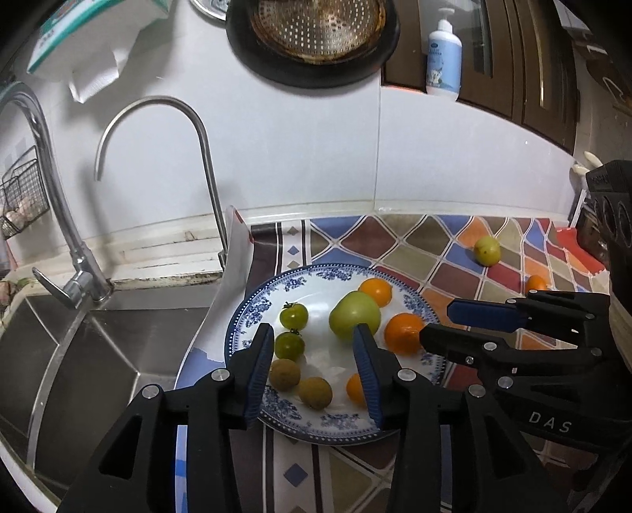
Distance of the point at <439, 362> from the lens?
It's about 191 millimeters away.
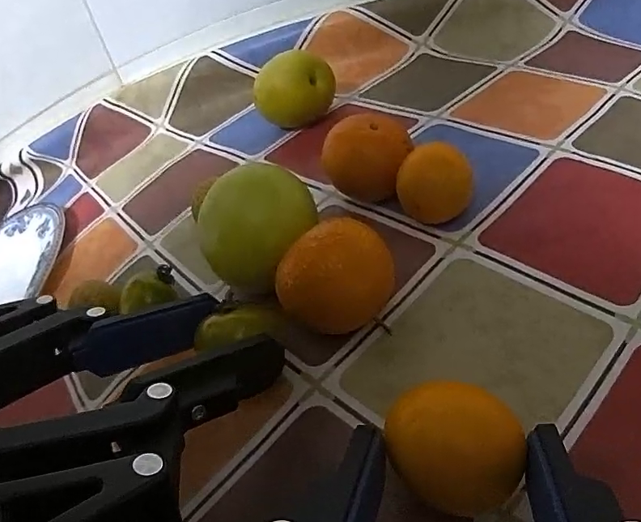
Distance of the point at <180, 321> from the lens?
It's about 169 millimeters away.
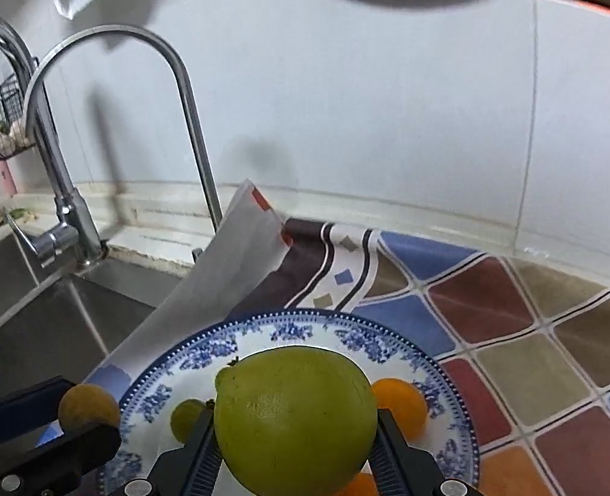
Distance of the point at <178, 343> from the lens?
It's about 253 millimeters away.
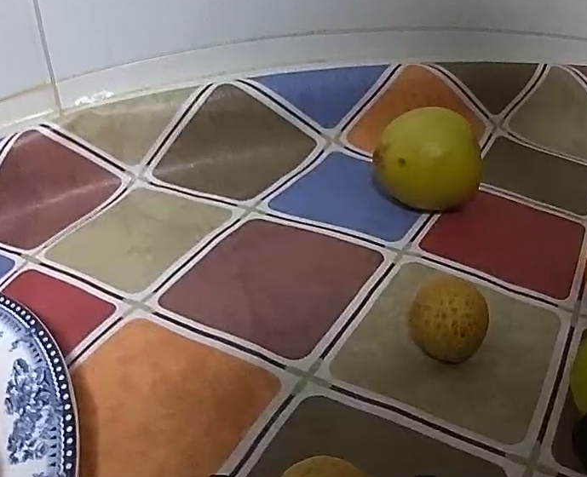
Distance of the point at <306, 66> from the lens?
It's about 289 millimeters away.
